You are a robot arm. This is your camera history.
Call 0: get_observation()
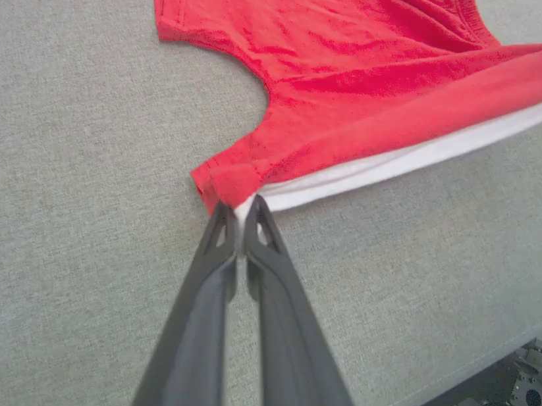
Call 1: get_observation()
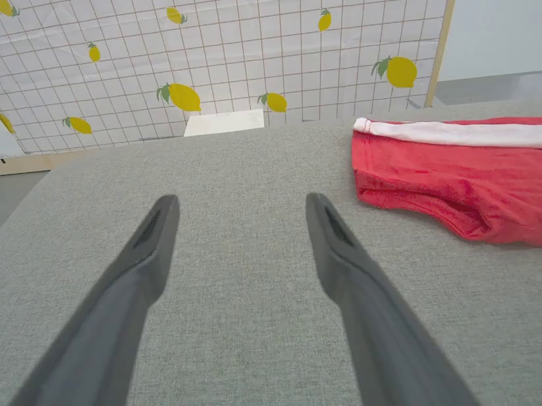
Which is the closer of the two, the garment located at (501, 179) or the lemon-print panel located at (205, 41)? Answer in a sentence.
Checking the garment located at (501, 179) against the lemon-print panel located at (205, 41), the one with less depth is the garment.
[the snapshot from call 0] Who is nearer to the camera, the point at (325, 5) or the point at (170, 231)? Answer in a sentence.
Depth-wise, of the point at (325, 5) and the point at (170, 231), the nearer is the point at (170, 231).
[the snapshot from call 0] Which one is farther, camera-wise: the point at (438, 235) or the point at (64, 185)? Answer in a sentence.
As for the point at (438, 235) and the point at (64, 185), the farther away is the point at (438, 235).
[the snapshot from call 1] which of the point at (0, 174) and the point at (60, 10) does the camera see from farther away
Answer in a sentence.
Seen from the camera, of the point at (0, 174) and the point at (60, 10) the further one is the point at (0, 174).
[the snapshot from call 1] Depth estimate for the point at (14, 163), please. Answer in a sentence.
Seen from the camera, the point at (14, 163) lies at a depth of 0.996 metres.
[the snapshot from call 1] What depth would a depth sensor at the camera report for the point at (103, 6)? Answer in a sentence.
The distance from the camera to the point at (103, 6) comes out to 0.698 metres.
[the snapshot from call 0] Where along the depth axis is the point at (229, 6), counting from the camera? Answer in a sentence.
The point at (229, 6) has a depth from the camera of 0.264 metres.
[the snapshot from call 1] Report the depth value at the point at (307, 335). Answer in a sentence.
In camera coordinates, the point at (307, 335) has a depth of 0.215 metres.
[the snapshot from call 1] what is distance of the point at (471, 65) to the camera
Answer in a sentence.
Along the camera's viewing axis, the point at (471, 65) is 1.078 metres out.
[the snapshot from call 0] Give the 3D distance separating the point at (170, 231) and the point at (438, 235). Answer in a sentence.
A straight line from the point at (170, 231) to the point at (438, 235) would be 0.201 metres long.
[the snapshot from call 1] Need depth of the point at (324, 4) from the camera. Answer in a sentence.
Along the camera's viewing axis, the point at (324, 4) is 0.747 metres out.
